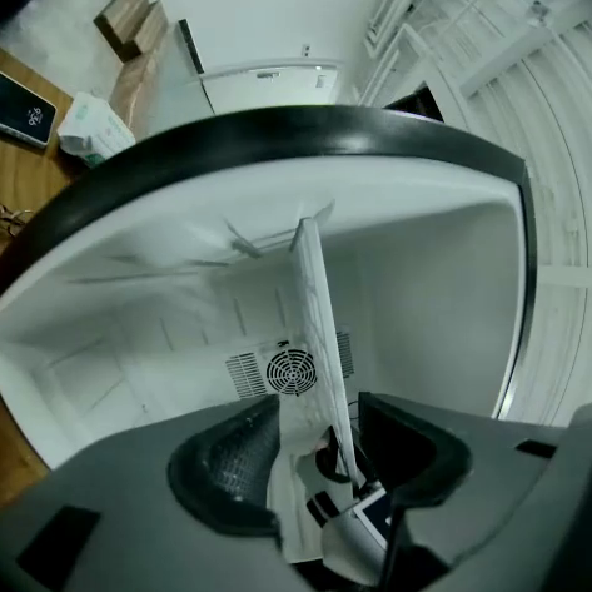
[request] Find the true width of the fan vent @ x=292, y=369. (Unit: centimetres) Digits only.
[reply] 7.7
[request] So how far away from us is the fan vent @ x=292, y=369 in this picture (centimetres)? Digits only.
[reply] 28.3
